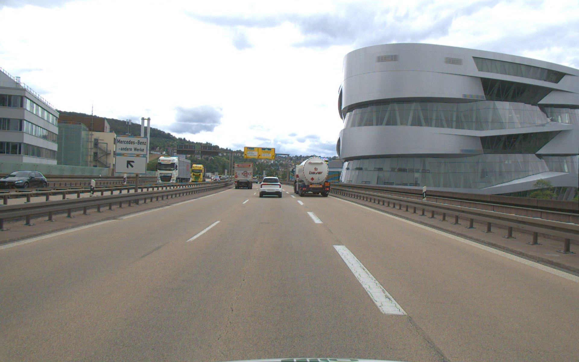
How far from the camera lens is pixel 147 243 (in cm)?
1141

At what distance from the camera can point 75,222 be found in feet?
49.7

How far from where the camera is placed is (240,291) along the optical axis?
676 cm

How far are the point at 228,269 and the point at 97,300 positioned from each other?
8.46ft

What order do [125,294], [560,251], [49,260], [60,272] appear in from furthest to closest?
[560,251] → [49,260] → [60,272] → [125,294]

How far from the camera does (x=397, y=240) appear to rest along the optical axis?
12.6 metres

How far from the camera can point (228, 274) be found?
7.96 meters

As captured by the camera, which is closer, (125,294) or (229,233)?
(125,294)

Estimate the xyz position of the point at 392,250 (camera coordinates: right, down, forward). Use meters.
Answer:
(2.21, 1.54, 10.92)

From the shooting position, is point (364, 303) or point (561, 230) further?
point (561, 230)

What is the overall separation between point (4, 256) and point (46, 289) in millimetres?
3406

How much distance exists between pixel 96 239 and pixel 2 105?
265 ft

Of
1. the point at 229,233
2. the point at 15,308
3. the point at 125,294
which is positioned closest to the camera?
the point at 15,308

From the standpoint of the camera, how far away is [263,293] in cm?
661

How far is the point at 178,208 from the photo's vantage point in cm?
2434

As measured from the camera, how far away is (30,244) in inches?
429

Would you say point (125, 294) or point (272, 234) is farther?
point (272, 234)

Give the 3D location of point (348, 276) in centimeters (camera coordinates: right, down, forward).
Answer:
(87, 151, 781)

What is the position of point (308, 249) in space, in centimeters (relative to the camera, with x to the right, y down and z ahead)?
(32, 151, 1084)

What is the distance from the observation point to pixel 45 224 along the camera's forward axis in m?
14.2

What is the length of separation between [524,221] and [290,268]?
664cm

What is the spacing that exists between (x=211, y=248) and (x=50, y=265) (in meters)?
3.40

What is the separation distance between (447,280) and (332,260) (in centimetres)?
238
